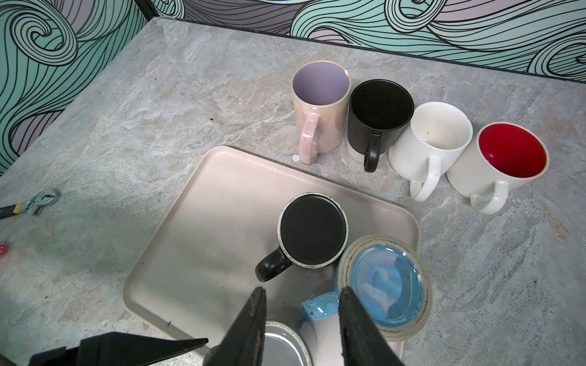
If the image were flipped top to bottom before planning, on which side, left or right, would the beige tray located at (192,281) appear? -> Left
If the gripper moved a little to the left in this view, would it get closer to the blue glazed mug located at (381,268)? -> No
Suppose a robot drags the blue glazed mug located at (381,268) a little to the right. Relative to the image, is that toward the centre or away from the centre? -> Away from the centre
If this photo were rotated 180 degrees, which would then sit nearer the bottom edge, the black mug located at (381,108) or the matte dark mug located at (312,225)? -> The black mug
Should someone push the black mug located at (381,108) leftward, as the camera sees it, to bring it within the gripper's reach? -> Yes
